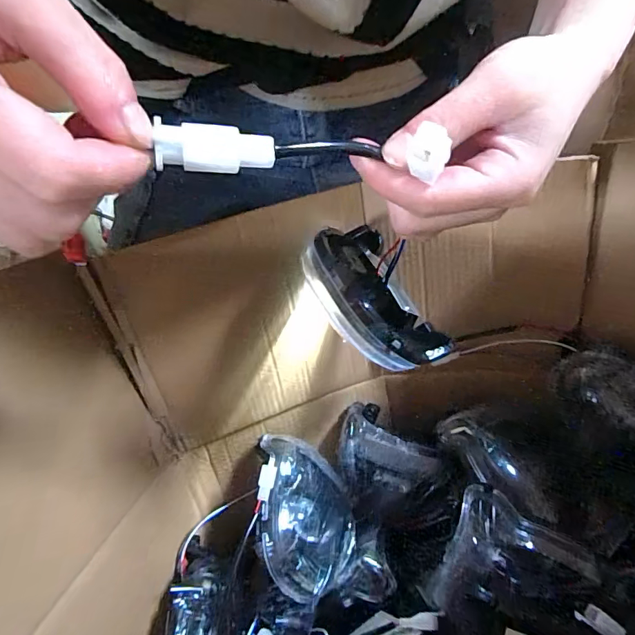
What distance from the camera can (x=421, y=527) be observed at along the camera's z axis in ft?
1.41

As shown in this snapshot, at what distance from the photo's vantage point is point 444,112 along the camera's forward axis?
16.1 centimetres

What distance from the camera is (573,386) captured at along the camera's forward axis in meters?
0.39

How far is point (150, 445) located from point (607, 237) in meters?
0.43

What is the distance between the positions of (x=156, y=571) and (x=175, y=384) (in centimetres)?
17.0

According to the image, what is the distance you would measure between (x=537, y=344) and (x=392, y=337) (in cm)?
20.3

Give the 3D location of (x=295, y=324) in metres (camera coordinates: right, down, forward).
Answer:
(-0.022, 0.007, 0.423)

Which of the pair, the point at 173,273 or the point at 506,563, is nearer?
the point at 506,563

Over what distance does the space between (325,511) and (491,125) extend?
0.38 m

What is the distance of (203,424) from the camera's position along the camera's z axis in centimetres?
42.2

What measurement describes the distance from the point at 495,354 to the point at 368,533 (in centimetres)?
23.0

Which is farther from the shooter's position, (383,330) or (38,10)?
(383,330)

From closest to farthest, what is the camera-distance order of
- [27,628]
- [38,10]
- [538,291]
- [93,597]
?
[38,10], [27,628], [93,597], [538,291]

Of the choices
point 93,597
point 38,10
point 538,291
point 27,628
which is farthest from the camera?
point 538,291

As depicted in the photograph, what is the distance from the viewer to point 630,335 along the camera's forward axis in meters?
0.35

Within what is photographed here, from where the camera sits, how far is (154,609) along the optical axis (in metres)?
0.39

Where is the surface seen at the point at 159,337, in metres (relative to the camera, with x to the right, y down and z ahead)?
(-0.133, 0.017, 0.365)

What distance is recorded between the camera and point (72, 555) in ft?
1.03

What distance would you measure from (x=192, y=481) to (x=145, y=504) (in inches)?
2.42

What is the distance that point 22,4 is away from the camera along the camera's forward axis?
11.1cm

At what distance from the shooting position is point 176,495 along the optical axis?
41.8 cm

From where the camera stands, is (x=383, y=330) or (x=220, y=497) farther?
(x=220, y=497)

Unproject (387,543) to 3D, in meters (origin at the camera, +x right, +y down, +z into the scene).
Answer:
(0.072, 0.232, 0.444)
